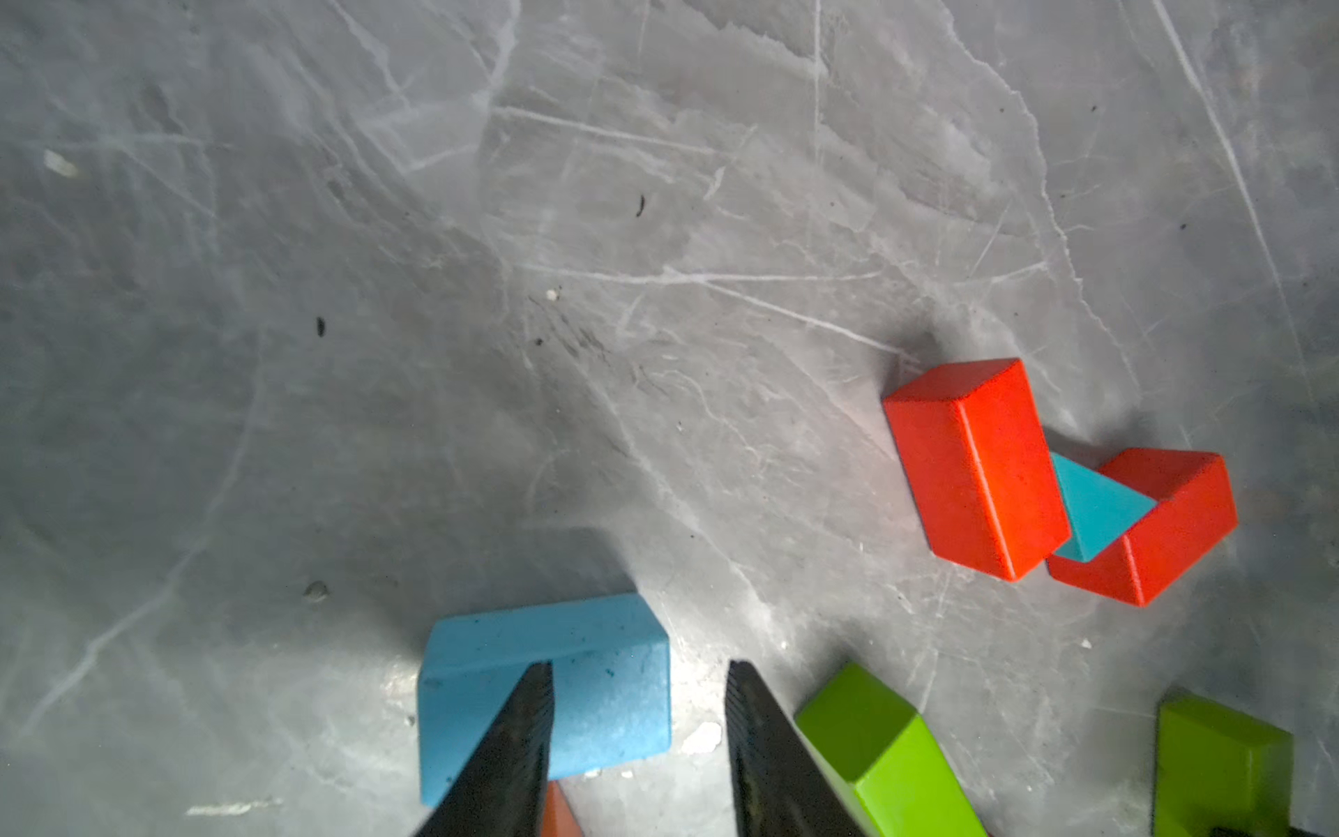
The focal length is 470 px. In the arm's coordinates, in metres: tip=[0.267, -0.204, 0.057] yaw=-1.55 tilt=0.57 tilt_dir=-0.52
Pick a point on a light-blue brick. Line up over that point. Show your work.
Light-blue brick: pixel (602, 640)
Spot straight below the gripper: (633, 645)
Offset right in the image: about -0.007 m
Offset up in the image: about 0.000 m
Image right, in the arm's axes = (cos(yaw), sin(yaw)) = (cos(-1.55), sin(-1.55)) = (0.021, -1.000)
Image up, in the arm's axes = (-sin(yaw), cos(yaw)) = (1.000, 0.021)
Move = offset right * image right + offset up * image up = -0.007 * (0.021, -1.000) + 0.000 * (1.000, 0.021) = (0.000, 0.007) m
Target = tip + move = (0.267, -0.204) + (0.000, 0.007) = (0.267, -0.197) m
Length of the move = sqrt(0.000^2 + 0.007^2) = 0.007 m
Lined up to begin with (within 0.02 m)? 0.007 < 0.02, so yes
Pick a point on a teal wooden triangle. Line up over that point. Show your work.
Teal wooden triangle: pixel (1104, 507)
Spot straight below the gripper: (633, 645)
Offset right in the image: about 0.162 m
Offset up in the image: about 0.024 m
Image right, in the arm's axes = (cos(yaw), sin(yaw)) = (cos(-1.55), sin(-1.55)) = (0.021, -1.000)
Image up, in the arm's axes = (-sin(yaw), cos(yaw)) = (1.000, 0.021)
Move = offset right * image right + offset up * image up = 0.162 * (0.021, -1.000) + 0.024 * (1.000, 0.021) = (0.027, -0.161) m
Target = tip + move = (0.267, -0.204) + (0.027, -0.161) = (0.294, -0.365) m
Length of the move = sqrt(0.027^2 + (-0.161)^2) = 0.163 m
Lined up to begin with (within 0.02 m)? 0.163 >= 0.02, so no
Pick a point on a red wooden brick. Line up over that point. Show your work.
Red wooden brick: pixel (964, 423)
Spot straight below the gripper: (633, 645)
Offset right in the image: about 0.101 m
Offset up in the image: about 0.050 m
Image right, in the arm's axes = (cos(yaw), sin(yaw)) = (cos(-1.55), sin(-1.55)) = (0.021, -1.000)
Image up, in the arm's axes = (-sin(yaw), cos(yaw)) = (1.000, 0.021)
Move = offset right * image right + offset up * image up = 0.101 * (0.021, -1.000) + 0.050 * (1.000, 0.021) = (0.052, -0.100) m
Target = tip + move = (0.267, -0.204) + (0.052, -0.100) = (0.319, -0.304) m
Length of the move = sqrt(0.052^2 + (-0.100)^2) = 0.113 m
Lined up to begin with (within 0.02 m)? 0.113 >= 0.02, so no
